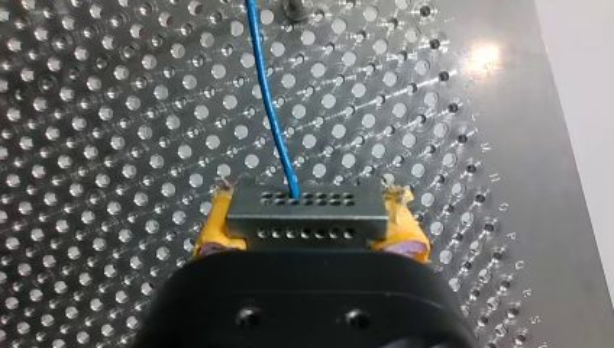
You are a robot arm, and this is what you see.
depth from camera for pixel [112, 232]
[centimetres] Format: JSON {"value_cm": 29.9}
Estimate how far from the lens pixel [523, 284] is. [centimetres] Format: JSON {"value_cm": 28.6}
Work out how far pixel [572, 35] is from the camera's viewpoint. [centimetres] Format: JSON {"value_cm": 26.1}
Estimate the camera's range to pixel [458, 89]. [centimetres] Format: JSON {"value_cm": 26.8}
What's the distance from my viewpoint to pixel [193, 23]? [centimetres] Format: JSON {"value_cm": 27.3}
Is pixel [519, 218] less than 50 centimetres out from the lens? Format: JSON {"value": true}
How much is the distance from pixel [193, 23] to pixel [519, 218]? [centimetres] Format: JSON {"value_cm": 24.1}
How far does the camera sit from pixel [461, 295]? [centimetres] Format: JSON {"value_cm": 29.0}
